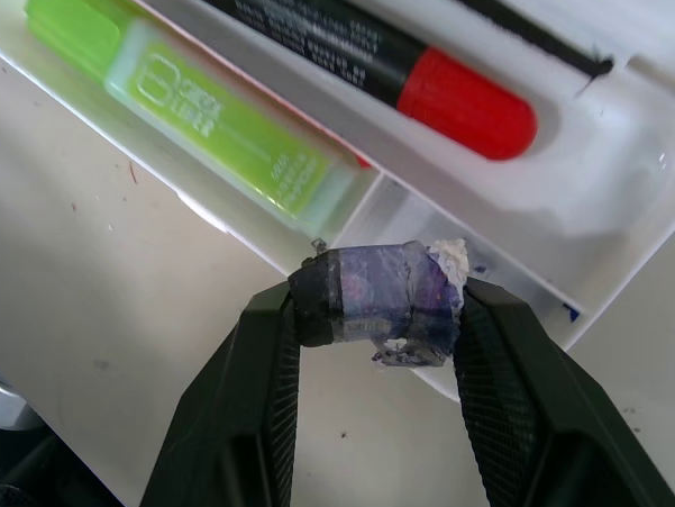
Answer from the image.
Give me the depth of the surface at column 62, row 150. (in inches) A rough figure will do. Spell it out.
Six inches.
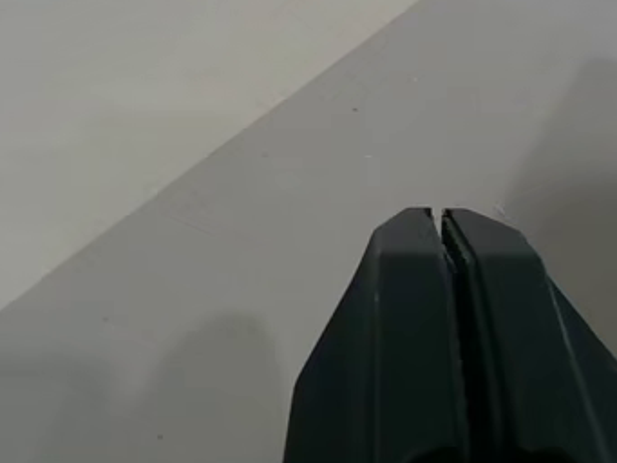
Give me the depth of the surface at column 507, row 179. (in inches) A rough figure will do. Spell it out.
Eight inches.
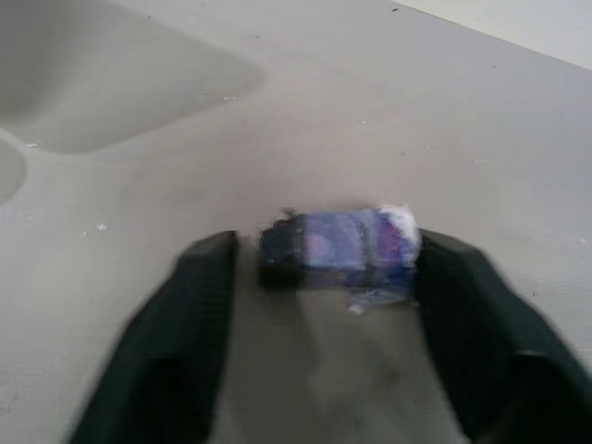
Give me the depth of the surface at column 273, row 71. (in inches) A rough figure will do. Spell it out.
Six inches.
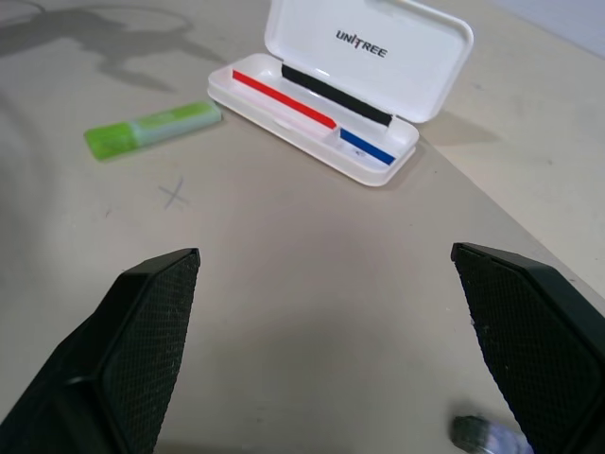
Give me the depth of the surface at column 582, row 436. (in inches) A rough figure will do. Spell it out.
Two inches.
